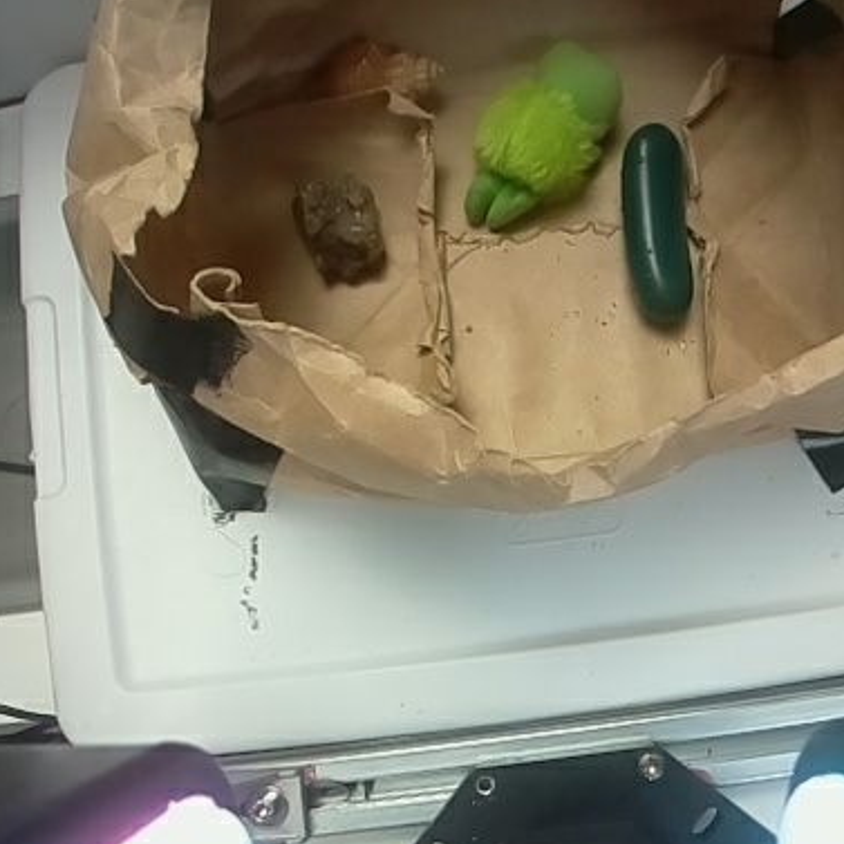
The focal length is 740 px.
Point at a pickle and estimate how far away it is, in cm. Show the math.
Position in the image: (657, 222)
Opposite edges: (648, 124), (663, 327)
Apparent span = sqrt((663 - 648)^2 + (327 - 124)^2) = 204 px
Actual span ≈ 7.7 cm
Distance = focal length * actual span / apparent span = 740 * 7.7 / 204 = 27.9 cm
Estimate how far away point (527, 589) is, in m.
0.282
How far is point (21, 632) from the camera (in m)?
0.326
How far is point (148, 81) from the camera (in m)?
0.190
